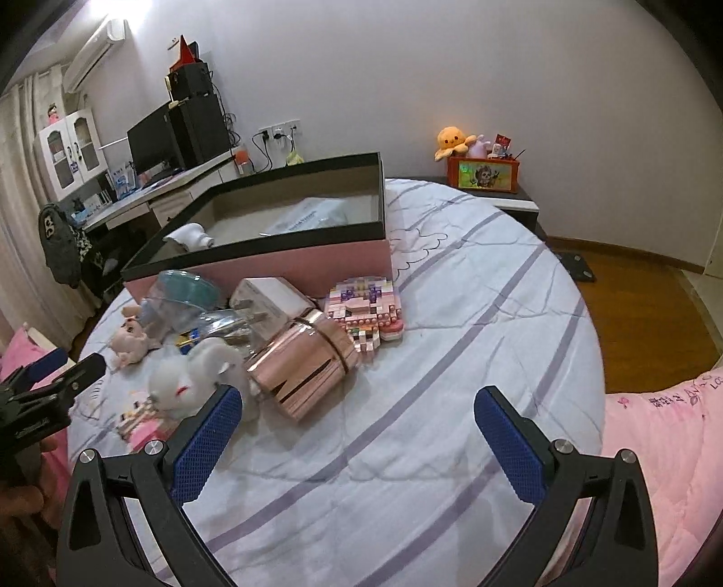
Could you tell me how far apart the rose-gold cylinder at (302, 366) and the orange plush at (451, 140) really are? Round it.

About 123 cm.

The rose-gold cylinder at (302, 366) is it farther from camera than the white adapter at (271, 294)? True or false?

False.

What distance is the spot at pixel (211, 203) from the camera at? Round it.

About 39 cm.

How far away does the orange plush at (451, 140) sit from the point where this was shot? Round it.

About 100 cm.

